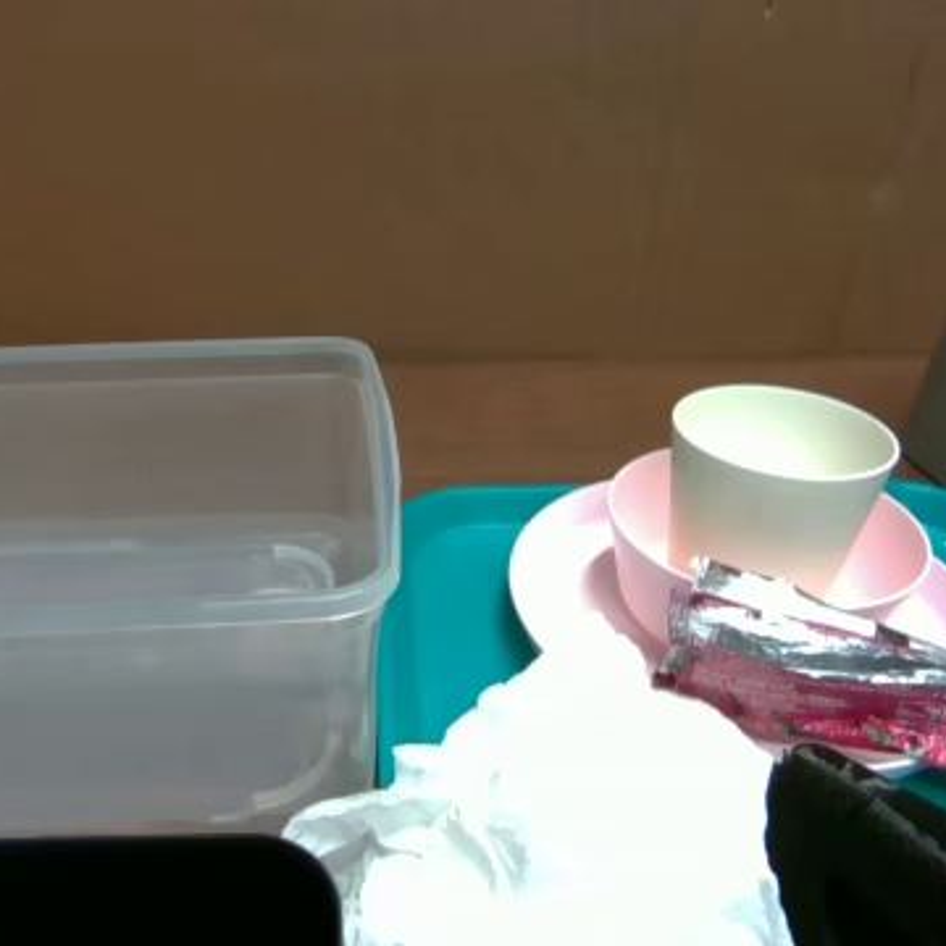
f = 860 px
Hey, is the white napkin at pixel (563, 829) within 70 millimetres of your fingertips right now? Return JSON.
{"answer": false}
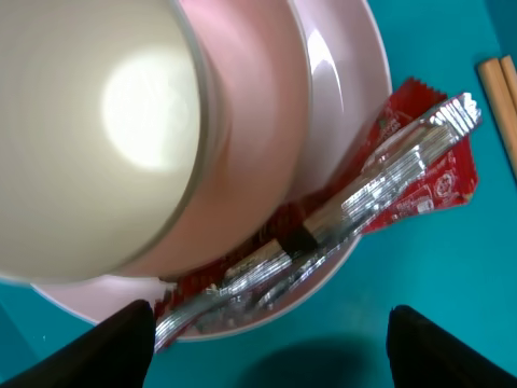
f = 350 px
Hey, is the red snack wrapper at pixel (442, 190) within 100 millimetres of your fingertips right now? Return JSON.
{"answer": true}
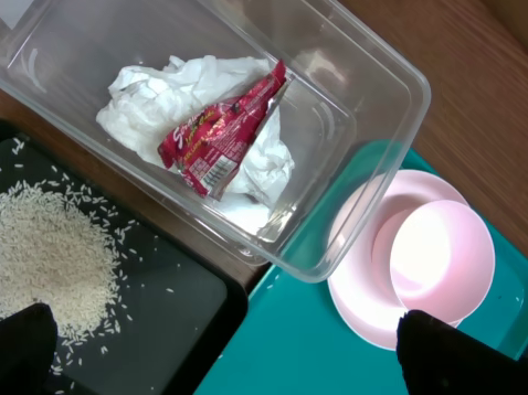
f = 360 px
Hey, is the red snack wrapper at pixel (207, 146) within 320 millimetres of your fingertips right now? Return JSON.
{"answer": true}
